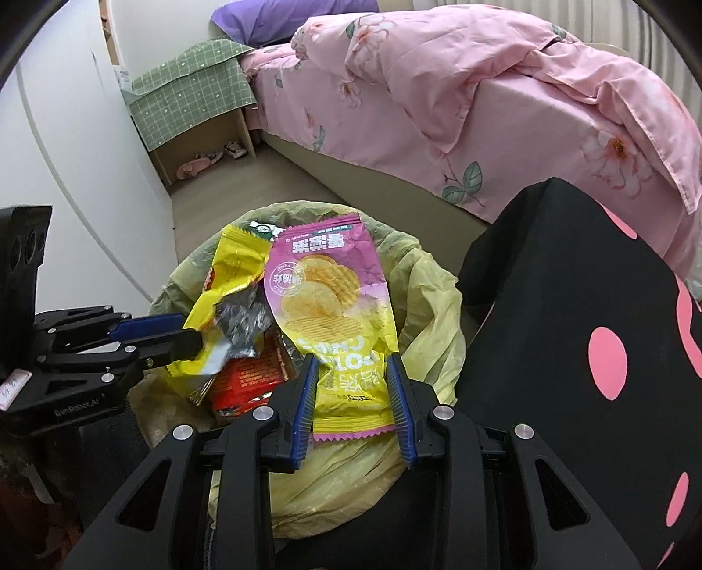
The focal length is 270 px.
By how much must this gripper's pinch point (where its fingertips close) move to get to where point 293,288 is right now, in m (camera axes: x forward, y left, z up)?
(0.013, 0.032, 0.040)

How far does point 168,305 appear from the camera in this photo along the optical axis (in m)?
0.18

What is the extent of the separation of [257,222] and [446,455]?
0.650 ft

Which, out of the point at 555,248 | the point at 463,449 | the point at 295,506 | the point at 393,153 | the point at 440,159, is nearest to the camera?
the point at 463,449

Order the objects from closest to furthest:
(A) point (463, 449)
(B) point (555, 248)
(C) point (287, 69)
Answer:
1. (A) point (463, 449)
2. (B) point (555, 248)
3. (C) point (287, 69)

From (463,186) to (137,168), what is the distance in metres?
1.21

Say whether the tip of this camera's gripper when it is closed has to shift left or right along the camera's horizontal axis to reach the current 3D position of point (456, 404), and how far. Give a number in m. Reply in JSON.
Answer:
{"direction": "right", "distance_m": 0.044}

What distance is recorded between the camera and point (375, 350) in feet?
0.43

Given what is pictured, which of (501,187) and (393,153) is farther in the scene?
(393,153)

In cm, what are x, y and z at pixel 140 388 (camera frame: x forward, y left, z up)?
(12.4, 13.2, -5.9)

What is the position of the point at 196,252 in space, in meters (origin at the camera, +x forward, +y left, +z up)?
(0.196, 0.127, 0.035)

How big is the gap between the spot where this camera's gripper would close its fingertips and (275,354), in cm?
5.7

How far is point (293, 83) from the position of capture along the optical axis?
731 mm

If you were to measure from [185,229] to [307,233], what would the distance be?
1.24m

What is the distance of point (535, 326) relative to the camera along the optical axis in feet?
0.38

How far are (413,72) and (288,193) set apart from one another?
35.53 inches

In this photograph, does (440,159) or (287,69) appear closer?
(440,159)

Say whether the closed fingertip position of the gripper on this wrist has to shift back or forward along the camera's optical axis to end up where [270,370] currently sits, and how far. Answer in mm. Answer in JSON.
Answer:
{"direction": "forward", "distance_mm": 29}

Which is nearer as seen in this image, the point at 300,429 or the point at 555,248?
the point at 300,429

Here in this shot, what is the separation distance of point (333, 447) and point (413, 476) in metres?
0.04

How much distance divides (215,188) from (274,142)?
407 millimetres

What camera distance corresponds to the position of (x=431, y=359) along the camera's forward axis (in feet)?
0.38

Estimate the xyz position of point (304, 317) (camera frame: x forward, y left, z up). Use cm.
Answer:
(13.7, 2.4, -1.1)

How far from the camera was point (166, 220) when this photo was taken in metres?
1.02

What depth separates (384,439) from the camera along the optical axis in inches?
4.04

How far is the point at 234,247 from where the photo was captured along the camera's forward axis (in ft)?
0.57

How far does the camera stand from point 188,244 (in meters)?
1.02
